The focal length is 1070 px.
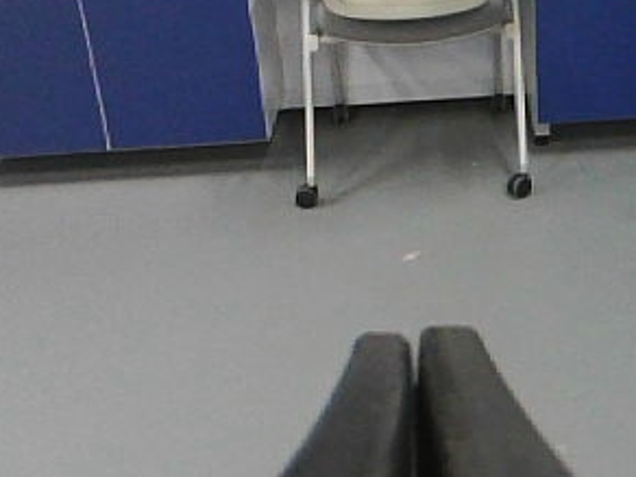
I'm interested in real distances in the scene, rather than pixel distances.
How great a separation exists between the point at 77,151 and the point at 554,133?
1167 mm

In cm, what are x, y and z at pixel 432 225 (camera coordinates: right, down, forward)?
(24.5, -2.7, 229.8)

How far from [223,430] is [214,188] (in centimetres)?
91.4

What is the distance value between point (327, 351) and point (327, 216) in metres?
0.541

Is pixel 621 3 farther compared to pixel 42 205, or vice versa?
pixel 42 205

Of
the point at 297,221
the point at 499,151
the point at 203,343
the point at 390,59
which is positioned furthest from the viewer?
the point at 390,59

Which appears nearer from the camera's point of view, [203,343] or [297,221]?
[203,343]

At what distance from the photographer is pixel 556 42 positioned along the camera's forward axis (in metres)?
2.416

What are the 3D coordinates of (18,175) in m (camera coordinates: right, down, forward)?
(-0.744, -0.163, 2.765)

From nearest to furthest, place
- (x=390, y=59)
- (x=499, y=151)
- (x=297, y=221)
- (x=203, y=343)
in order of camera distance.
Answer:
(x=203, y=343) < (x=297, y=221) < (x=499, y=151) < (x=390, y=59)

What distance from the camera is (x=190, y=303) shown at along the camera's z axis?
209.5 cm

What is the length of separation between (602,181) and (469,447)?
237.5 centimetres

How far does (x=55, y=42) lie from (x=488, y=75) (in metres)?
1.104

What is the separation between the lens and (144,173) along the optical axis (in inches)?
105.78

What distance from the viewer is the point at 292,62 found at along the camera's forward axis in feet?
9.115

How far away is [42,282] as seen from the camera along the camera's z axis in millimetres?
2254

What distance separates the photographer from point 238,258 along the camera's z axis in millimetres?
2238

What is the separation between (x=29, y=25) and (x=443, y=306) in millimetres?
1196

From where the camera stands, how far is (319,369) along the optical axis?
73.17 inches

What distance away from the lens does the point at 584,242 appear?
7.064ft

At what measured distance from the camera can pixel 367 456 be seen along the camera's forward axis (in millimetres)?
93

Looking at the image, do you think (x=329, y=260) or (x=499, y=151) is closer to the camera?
(x=329, y=260)

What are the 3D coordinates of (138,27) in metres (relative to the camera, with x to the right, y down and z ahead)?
(-0.413, -0.488, 2.487)
